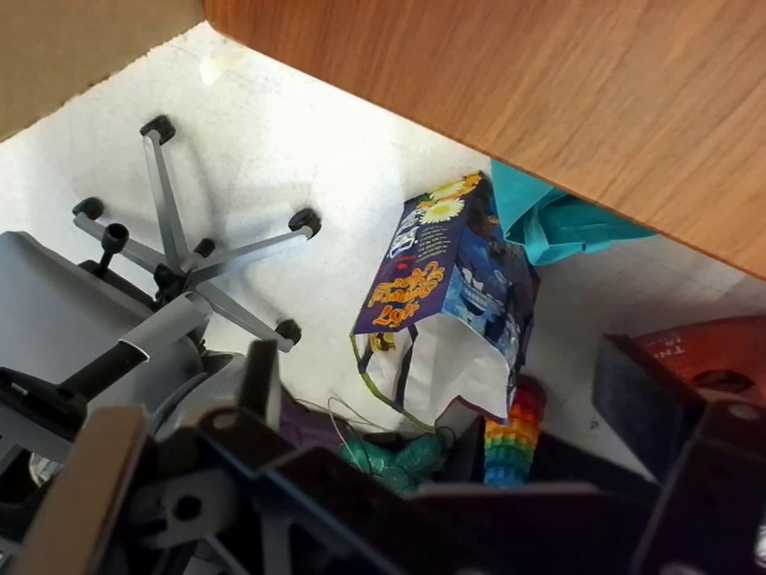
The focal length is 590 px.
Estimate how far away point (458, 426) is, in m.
1.683
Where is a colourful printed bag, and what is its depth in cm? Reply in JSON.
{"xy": [442, 328], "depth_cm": 115.5}
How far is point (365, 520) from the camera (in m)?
0.080
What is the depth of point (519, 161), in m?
0.307
